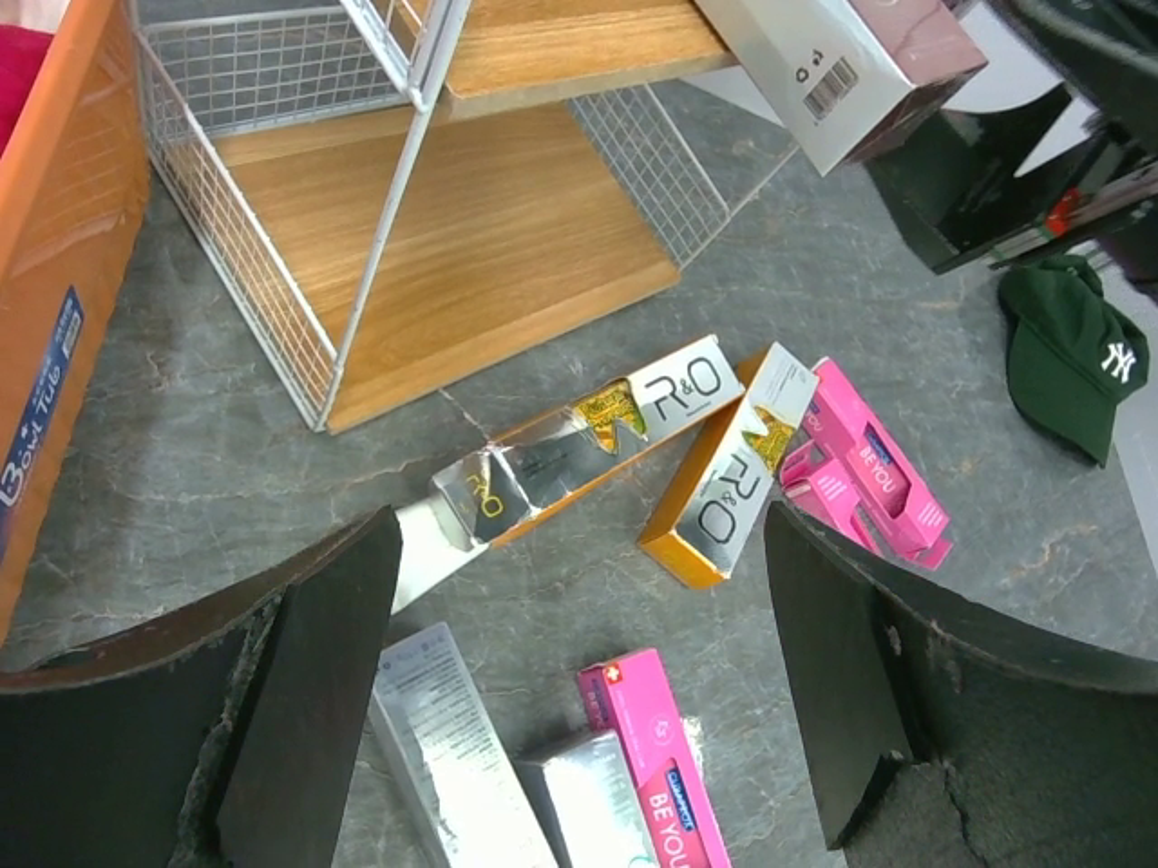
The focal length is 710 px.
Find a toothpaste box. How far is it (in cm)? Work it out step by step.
Position in the image: (581, 791)
Edges: (544, 825), (636, 794)
Size in pixels = sqrt((636 - 544)^2 + (825 - 794)^2) = 97 px
Actual size: about 4.8 cm
Depth = focal length * actual size / size in pixels = 710 * 4.8 / 97 = 35.1 cm
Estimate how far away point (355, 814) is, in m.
0.329
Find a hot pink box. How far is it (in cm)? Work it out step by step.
Position in the image: (842, 424)
Edges: (816, 388), (941, 561)
Size in pixels = sqrt((941 - 816)^2 + (561 - 388)^2) = 213 px
Actual size: about 16.5 cm
Depth = focal length * actual size / size in pixels = 710 * 16.5 / 213 = 55.0 cm
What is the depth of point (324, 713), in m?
0.107
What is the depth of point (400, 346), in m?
0.412
